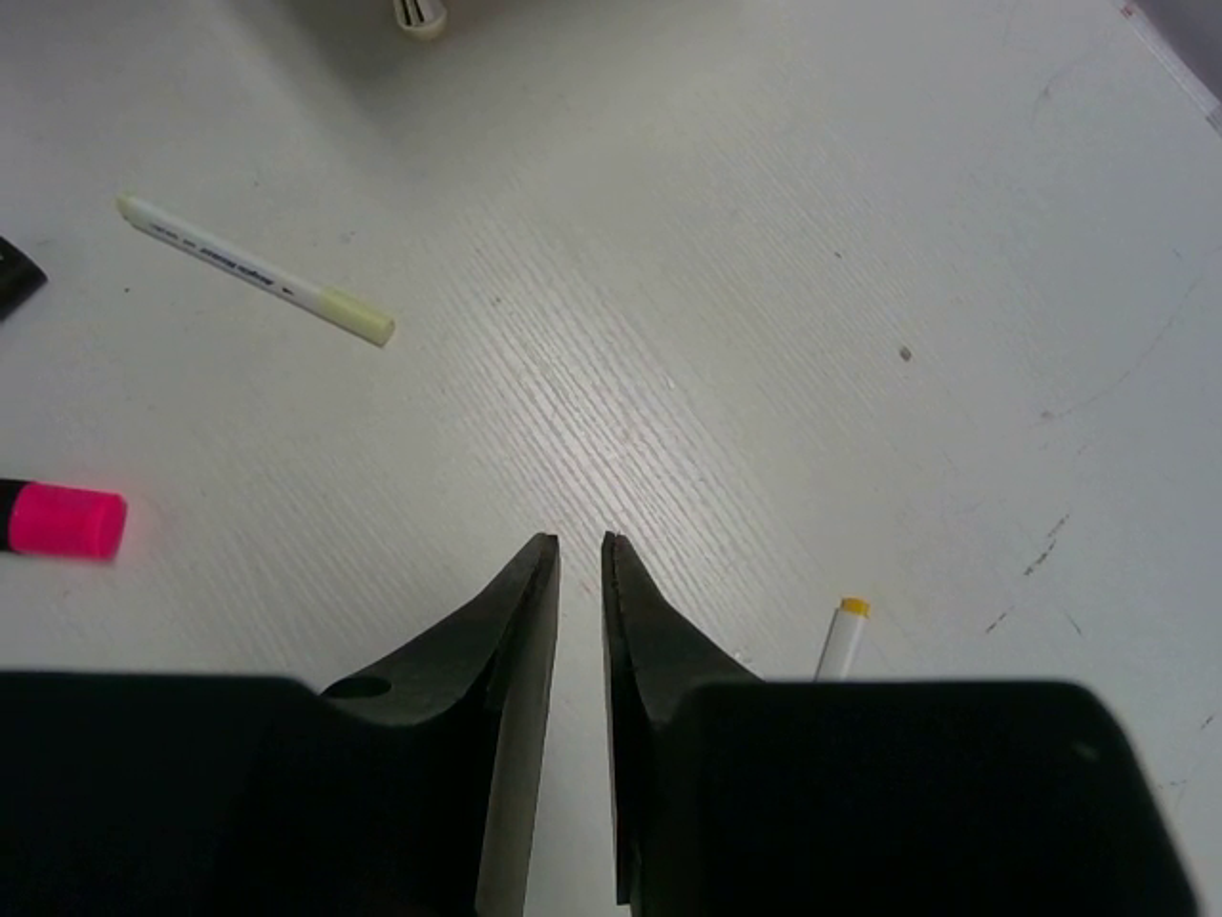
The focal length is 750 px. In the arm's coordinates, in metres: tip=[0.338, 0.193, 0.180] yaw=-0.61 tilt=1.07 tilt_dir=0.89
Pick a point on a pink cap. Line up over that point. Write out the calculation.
Pink cap: at (58, 520)
Where the gripper would land: (548, 581)
Gap right in the image ≈ -0.186 m
Gap up in the image ≈ 0.020 m
Image right, in the arm's axes = (cos(yaw), sin(yaw)) = (cos(-0.61), sin(-0.61)) = (0.820, -0.573)
Image up, in the arm's axes = (-sin(yaw), cos(yaw)) = (0.573, 0.820)
Move = gap right · image right + gap up · image up = -0.186 · (0.820, -0.573) + 0.020 · (0.573, 0.820) = (-0.141, 0.123) m
Target = tip + move = (0.338, 0.193) + (-0.141, 0.123) = (0.197, 0.316) m
Length of the move = √((-0.141)² + 0.123²) = 0.187 m
Lined up already (within 0.02 m)? 0.187 ≥ 0.02, so no
